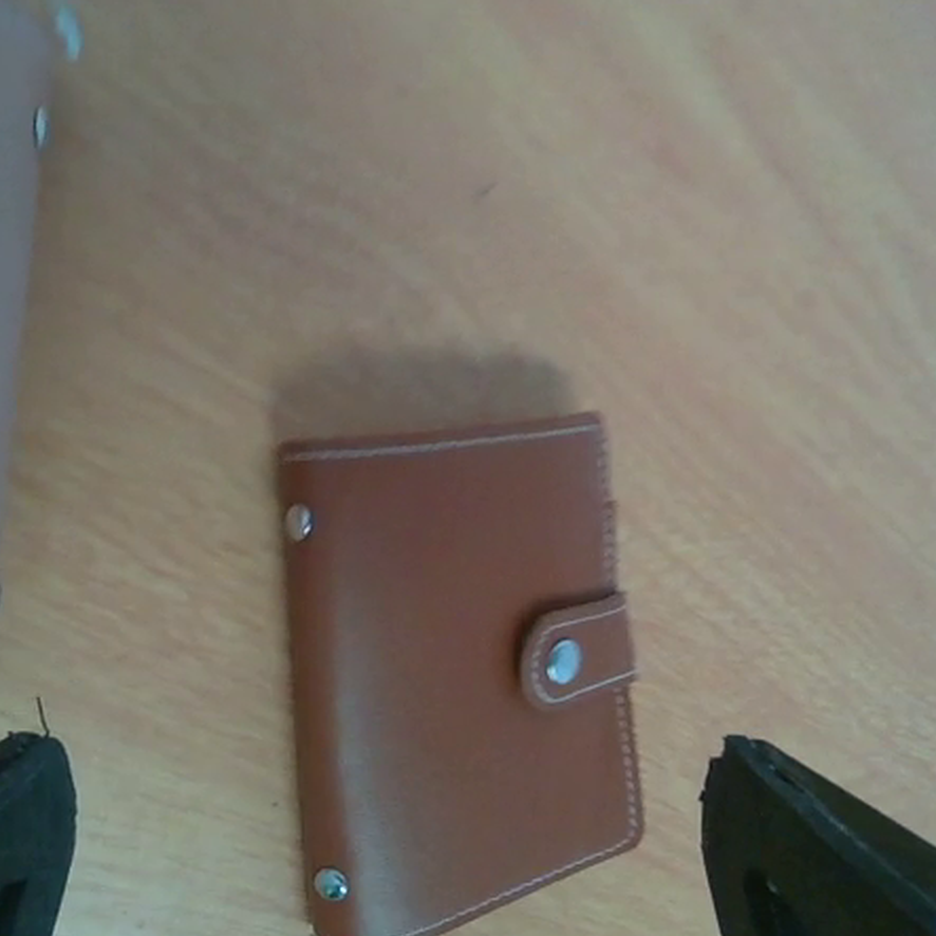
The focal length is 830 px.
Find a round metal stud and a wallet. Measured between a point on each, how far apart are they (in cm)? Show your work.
Round metal stud: at (565, 658), depth: about 17.8 cm
Wallet: at (461, 647), depth: about 17.1 cm
Offset in the image plane: about 2.3 cm
Depth offset = 17.8 - 17.1 = 0.7 cm
Straight-line distance = sqrt(offset in the image plane^2 + depth offset^2) = sqrt(2.3^2 + 0.7^2) = 2.4 cm
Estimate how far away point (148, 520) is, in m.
0.152
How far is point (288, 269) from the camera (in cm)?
16.5
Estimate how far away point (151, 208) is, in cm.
15.0
